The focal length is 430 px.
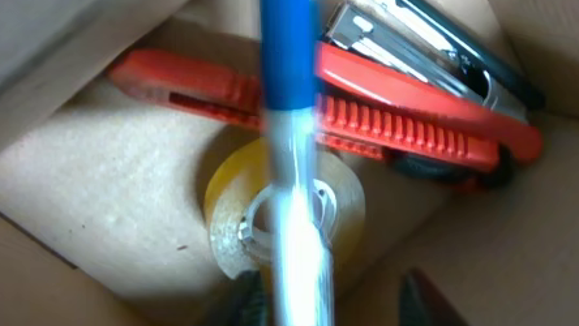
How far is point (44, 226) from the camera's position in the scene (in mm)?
148

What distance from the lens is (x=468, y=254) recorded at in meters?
0.16

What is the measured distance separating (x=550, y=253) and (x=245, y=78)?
4.61 inches

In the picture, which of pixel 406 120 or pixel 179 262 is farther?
pixel 179 262

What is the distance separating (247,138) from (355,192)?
0.04 m

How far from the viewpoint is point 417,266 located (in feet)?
0.57

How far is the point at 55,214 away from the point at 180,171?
0.04 m

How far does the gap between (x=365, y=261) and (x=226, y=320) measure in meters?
0.12

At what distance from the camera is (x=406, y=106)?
0.465 ft

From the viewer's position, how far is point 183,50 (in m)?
0.14

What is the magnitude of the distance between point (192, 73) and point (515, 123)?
120mm

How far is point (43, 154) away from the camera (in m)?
0.14

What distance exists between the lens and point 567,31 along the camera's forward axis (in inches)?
5.42

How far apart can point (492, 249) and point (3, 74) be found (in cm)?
15.8

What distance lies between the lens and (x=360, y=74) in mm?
136

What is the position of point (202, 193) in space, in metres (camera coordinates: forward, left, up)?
(0.158, 0.031, -0.011)

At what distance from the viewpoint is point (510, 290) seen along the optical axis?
14.0 cm

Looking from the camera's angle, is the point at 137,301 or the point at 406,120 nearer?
the point at 406,120

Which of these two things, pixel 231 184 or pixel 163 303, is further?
pixel 163 303

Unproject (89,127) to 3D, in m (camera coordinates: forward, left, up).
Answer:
(0.141, 0.064, 0.012)

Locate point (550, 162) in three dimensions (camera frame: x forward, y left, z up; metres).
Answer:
(0.164, -0.107, 0.000)
